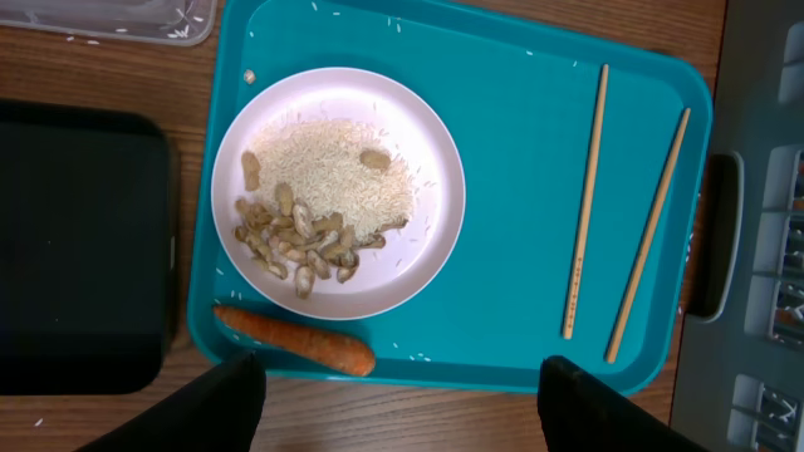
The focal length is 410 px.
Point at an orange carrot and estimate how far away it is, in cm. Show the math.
Pixel: (336, 350)
Edges: (216, 306), (374, 364)
Size in pixels = √((374 − 216)² + (364 − 306)²) = 168 px
Actual size ≈ 12.6 cm
Depth = focal length × actual size / size in pixels = 410 × 12.6 / 168 = 30.8 cm
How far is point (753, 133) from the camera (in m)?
0.342
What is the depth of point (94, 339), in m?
0.299
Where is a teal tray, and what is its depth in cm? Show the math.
Pixel: (500, 70)
Edges: (203, 171), (691, 224)
Size in pixels = √((691 − 203)² + (224 − 171)²) = 491 px
Actual size ≈ 41.1 cm
Depth = focal length × actual size / size in pixels = 410 × 41.1 / 491 = 34.3 cm
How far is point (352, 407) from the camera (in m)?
0.341
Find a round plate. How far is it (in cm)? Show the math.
Pixel: (333, 93)
Edges: (248, 104), (428, 283)
Size in pixels = √((428 − 248)² + (283 − 104)²) = 254 px
Actual size ≈ 18.7 cm
Depth = focal length × actual size / size in pixels = 410 × 18.7 / 254 = 30.2 cm
